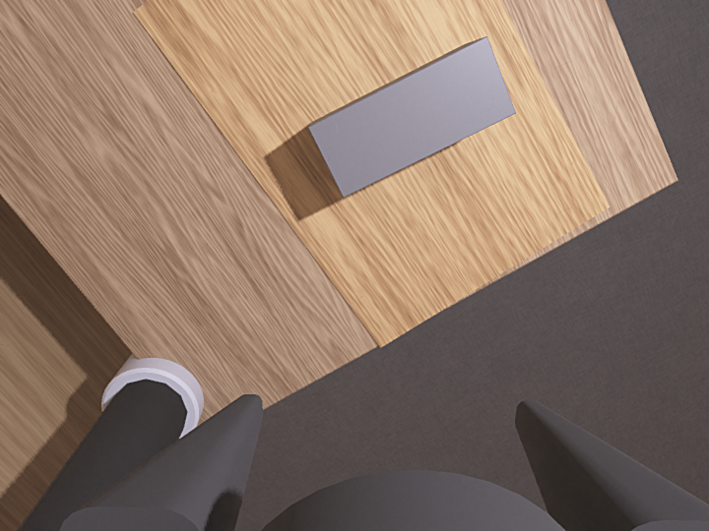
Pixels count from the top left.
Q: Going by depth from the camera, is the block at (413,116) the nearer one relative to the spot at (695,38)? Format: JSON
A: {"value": true}
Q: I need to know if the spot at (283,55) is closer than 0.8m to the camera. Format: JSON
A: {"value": true}
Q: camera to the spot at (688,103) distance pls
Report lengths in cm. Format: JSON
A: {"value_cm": 107.1}
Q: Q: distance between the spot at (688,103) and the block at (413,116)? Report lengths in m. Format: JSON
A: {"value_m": 0.965}
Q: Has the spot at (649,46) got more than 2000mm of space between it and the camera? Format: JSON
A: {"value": false}
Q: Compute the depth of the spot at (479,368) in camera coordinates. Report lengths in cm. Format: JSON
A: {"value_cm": 124.5}
